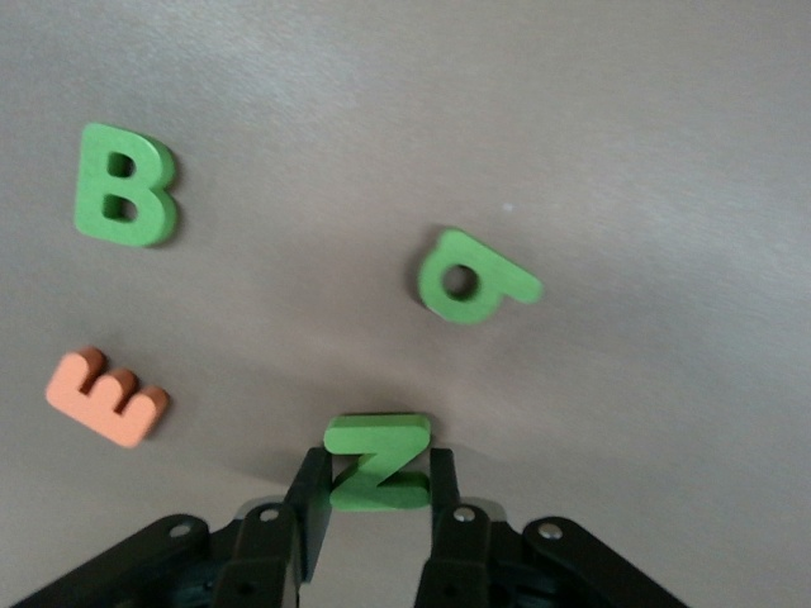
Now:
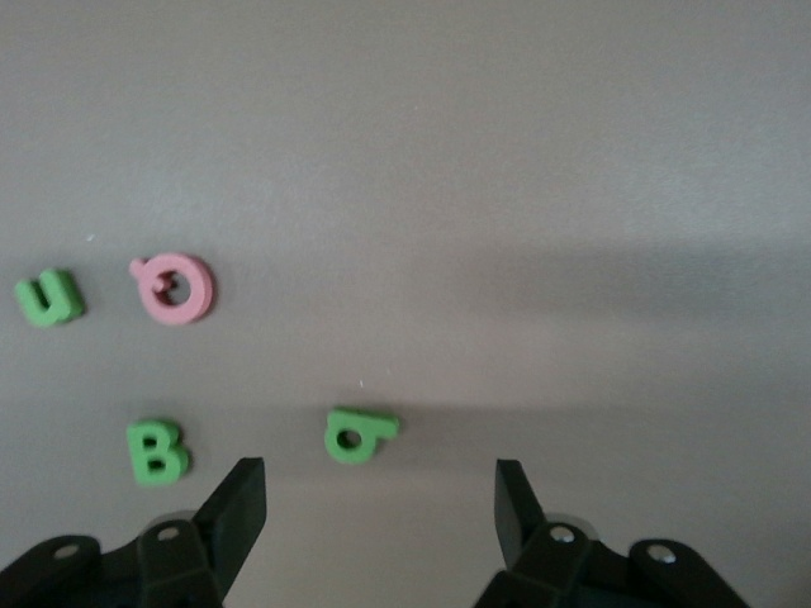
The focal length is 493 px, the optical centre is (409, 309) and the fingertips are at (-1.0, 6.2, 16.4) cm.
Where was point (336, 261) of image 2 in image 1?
out of view
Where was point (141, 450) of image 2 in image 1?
[100, 174]
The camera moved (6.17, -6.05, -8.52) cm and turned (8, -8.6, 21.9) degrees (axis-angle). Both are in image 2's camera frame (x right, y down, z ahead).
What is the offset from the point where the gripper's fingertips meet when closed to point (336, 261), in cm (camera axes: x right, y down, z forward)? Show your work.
In image 1: out of view, so can't triangulate
Depth by eye ≈ 22.3 cm
Right of the camera = (x − centre x) × depth ÷ focal length = (336 − 409) × 22.3 ÷ 493 = -3.3 cm
Down from the camera = (y − centre y) × depth ÷ focal length = (261 − 309) × 22.3 ÷ 493 = -2.2 cm
From the fingertips = (right, down, depth) − fingertips = (-3.3, -2.2, 22.3) − (-1.0, 6.2, 16.4) = (-2.3, -8.4, 5.9) cm
If I closed now, would that point be between the fingertips? no
